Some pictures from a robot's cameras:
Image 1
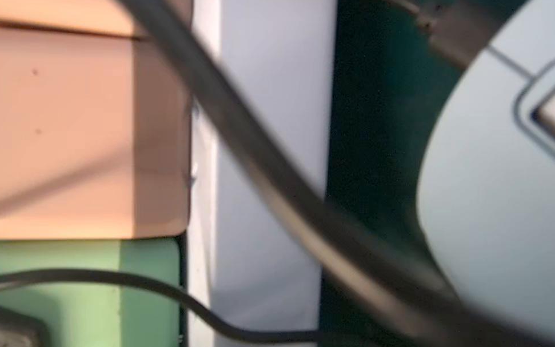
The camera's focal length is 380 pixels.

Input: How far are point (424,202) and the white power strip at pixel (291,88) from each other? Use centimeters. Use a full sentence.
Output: The straight-line distance between point (424,202) and the white power strip at pixel (291,88) is 3.1 centimeters.
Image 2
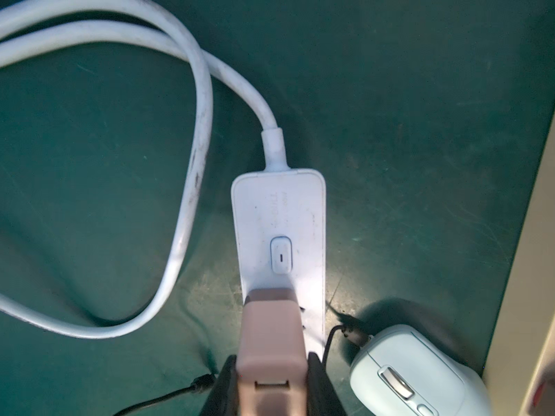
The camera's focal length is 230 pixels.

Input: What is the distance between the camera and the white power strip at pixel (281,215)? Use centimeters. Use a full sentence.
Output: The distance from the camera to the white power strip at pixel (281,215) is 11.0 centimeters.
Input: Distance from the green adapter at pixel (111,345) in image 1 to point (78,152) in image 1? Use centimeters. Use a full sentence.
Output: The 3D distance between point (78,152) in image 1 and the green adapter at pixel (111,345) in image 1 comes to 3.9 centimeters.
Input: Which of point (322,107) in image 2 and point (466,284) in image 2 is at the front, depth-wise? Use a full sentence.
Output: In the depth comparison of point (322,107) in image 2 and point (466,284) in image 2, the closer one is point (322,107) in image 2.
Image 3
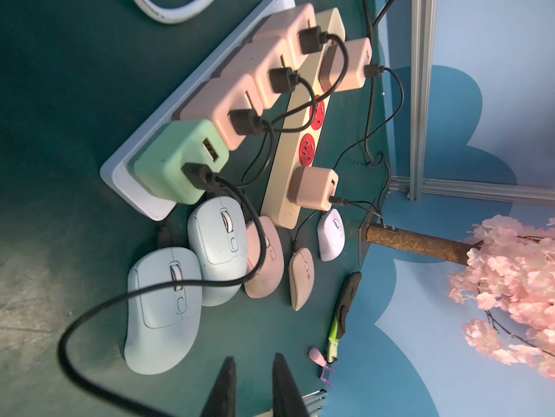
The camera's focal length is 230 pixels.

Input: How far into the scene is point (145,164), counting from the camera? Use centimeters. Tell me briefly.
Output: The image puts point (145,164) at a depth of 11.9 centimeters.
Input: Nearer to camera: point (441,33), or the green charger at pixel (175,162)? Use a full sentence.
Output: Between point (441,33) and the green charger at pixel (175,162), the lens is nearest to the green charger at pixel (175,162).
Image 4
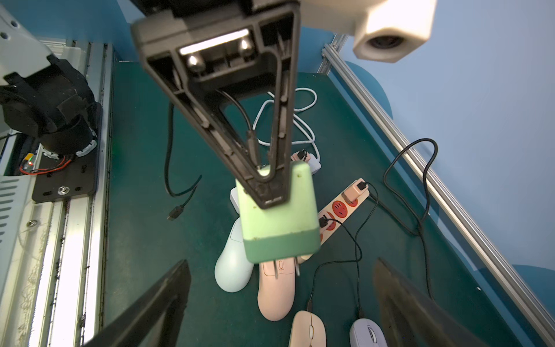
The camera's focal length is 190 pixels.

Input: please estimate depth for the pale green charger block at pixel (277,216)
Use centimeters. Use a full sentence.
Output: The camera depth at the pale green charger block at pixel (277,216) is 11.0 centimeters.
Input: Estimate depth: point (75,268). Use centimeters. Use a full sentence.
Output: By my estimate, point (75,268) is 27.1 centimeters from the camera.
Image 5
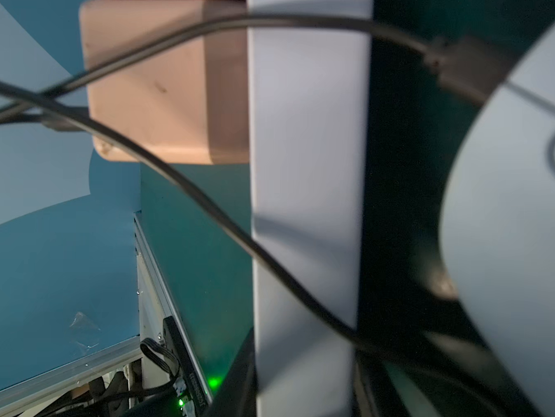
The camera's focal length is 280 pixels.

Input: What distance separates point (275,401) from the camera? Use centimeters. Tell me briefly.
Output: The image puts point (275,401) at a depth of 8.0 centimeters.
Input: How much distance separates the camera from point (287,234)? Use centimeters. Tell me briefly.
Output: The camera depth at point (287,234) is 7.0 centimeters.
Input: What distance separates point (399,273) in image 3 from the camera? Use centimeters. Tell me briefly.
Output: Point (399,273) in image 3 is at a depth of 77.1 centimeters.
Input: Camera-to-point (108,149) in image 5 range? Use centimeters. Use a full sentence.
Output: The range from the camera to point (108,149) in image 5 is 8.2 centimeters.
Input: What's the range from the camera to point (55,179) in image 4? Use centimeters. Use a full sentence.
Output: The estimated depth of point (55,179) in image 4 from the camera is 32.0 centimeters.
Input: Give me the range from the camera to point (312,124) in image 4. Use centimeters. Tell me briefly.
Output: Point (312,124) in image 4 sits 64.0 centimeters from the camera.
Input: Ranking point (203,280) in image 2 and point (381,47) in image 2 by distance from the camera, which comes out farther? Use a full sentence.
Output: Ranking point (203,280) in image 2 and point (381,47) in image 2 by depth, the farther comes out as point (203,280) in image 2.
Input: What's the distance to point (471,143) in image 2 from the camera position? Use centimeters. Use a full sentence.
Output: The camera is separated from point (471,143) in image 2 by 12.8 centimeters.
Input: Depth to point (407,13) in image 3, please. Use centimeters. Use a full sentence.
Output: By my estimate, point (407,13) in image 3 is 46.3 centimeters from the camera.
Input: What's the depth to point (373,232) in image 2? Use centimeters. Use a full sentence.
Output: From where the picture was taken, point (373,232) in image 2 is about 14.0 centimeters away.
